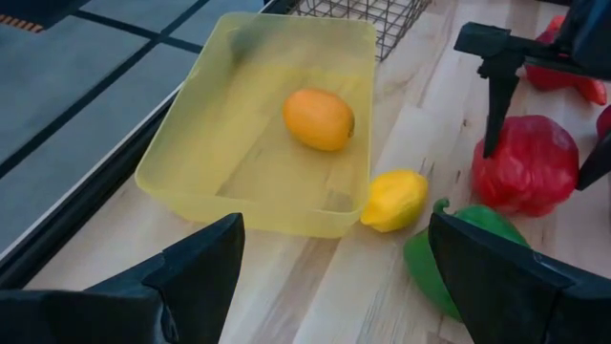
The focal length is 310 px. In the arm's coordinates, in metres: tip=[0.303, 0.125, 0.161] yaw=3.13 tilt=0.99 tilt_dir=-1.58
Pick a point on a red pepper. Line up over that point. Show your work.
Red pepper: at (530, 167)
Spot straight below the gripper: (323, 326)
Offset right in the picture ≈ 0.167 m
Offset up in the picture ≈ 0.102 m
Picture right, in the arm's axes = (cos(yaw), sin(yaw)) = (cos(3.13), sin(3.13)) = (-1.000, 0.012)
Picture up, in the arm's axes = (-sin(yaw), cos(yaw)) = (-0.012, -1.000)
Move = offset right * picture right + offset up * picture up = 0.167 * (-1.000, 0.012) + 0.102 * (-0.012, -1.000) = (-0.168, -0.100) m
Goal = tip + move = (0.303, 0.125) + (-0.168, -0.100) = (0.135, 0.025) m
Length of the move = sqrt((-0.168)^2 + (-0.100)^2) = 0.196 m
Already lined up (within 0.02 m)? 0.196 >= 0.02, so no
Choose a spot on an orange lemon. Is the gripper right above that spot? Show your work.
Orange lemon: at (318, 118)
Spot straight below the gripper: (323, 326)
Offset right in the picture ≈ -0.001 m
Offset up in the picture ≈ 0.173 m
Picture right, in the arm's axes = (cos(yaw), sin(yaw)) = (cos(3.13), sin(3.13)) = (-1.000, 0.012)
Picture up, in the arm's axes = (-sin(yaw), cos(yaw)) = (-0.012, -1.000)
Move = offset right * picture right + offset up * picture up = -0.001 * (-1.000, 0.012) + 0.173 * (-0.012, -1.000) = (-0.001, -0.173) m
Goal = tip + move = (0.303, 0.125) + (-0.001, -0.173) = (0.302, -0.048) m
Length of the move = sqrt((-0.001)^2 + (-0.173)^2) = 0.173 m
Lined up (within 0.02 m)? 0.173 >= 0.02, so no
